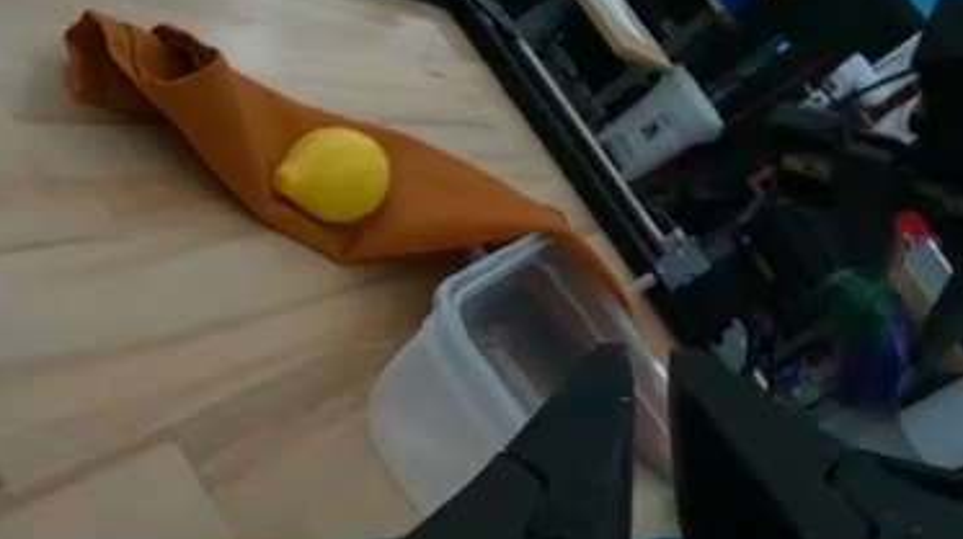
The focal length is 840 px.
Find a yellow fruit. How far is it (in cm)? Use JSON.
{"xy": [331, 174], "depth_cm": 36.7}
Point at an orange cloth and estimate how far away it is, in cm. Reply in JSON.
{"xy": [171, 68], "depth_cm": 31.7}
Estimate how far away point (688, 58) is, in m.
4.630
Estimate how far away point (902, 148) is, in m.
0.371
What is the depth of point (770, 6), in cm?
449.6
